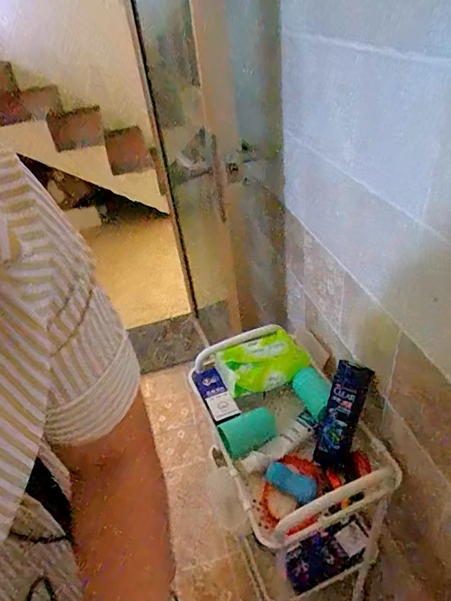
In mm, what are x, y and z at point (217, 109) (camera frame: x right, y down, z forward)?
(-15, -351, 755)

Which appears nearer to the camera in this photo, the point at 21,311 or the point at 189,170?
the point at 21,311

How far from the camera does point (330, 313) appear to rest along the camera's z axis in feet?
2.620

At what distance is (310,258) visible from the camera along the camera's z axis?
816 mm

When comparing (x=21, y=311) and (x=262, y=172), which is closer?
(x=21, y=311)

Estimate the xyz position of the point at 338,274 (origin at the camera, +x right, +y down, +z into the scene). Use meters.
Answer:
(0.197, -0.046, 0.716)

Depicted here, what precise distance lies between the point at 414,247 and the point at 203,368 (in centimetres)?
51.5

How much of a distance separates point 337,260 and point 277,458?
1.154ft

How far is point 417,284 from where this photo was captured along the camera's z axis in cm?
47.1

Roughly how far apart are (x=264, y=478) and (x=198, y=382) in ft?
0.756

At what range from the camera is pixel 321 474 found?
2.184ft

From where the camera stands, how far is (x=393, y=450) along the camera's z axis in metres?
0.646

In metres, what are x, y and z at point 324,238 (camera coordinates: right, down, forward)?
(0.176, -0.110, 0.728)

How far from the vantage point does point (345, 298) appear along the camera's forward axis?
735 millimetres

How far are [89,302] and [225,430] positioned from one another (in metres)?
0.526

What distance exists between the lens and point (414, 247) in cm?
43.8

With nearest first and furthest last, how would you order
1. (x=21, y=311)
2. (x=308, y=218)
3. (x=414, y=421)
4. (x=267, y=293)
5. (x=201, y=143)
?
(x=21, y=311) → (x=414, y=421) → (x=308, y=218) → (x=201, y=143) → (x=267, y=293)

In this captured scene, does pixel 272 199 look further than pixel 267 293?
No

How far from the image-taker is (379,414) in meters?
0.652

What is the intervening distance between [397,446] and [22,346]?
60.4cm

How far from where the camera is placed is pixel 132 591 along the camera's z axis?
327 millimetres

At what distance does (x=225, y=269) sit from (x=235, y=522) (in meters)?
0.608

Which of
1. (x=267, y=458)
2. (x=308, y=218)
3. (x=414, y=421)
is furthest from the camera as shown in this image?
(x=308, y=218)
